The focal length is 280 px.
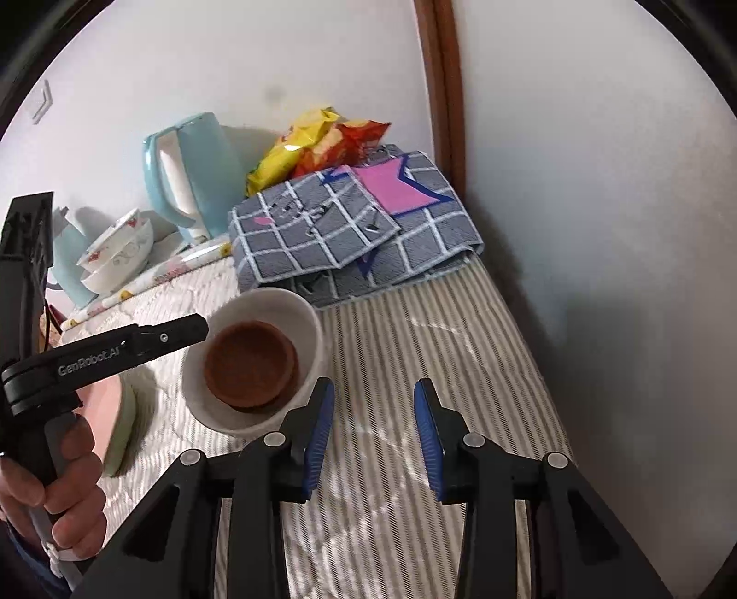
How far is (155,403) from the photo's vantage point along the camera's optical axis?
0.778ft

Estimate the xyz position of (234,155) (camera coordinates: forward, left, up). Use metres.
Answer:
(0.360, 0.222, 0.252)

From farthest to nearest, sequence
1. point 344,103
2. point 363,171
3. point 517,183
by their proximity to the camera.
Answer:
point 344,103
point 517,183
point 363,171

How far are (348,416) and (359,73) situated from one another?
0.523 metres

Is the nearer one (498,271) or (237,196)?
(237,196)

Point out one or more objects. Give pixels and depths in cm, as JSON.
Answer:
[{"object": "white bowl", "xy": [277, 305], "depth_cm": 22.5}, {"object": "white wall", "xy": [599, 230], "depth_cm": 21.3}]

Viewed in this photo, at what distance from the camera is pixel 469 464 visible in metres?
0.070

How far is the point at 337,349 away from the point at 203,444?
15.8cm

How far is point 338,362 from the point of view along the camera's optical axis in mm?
242

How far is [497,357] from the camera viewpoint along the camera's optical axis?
0.734 feet

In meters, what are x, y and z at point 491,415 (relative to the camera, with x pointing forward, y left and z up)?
(0.195, -0.089, -0.077)

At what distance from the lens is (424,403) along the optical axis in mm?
102

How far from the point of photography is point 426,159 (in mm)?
322

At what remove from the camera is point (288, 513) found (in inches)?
6.54

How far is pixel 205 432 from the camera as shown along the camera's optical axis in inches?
8.37

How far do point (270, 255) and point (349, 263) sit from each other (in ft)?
0.270

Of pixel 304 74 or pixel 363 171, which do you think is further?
pixel 304 74

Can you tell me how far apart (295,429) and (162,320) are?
0.357 m
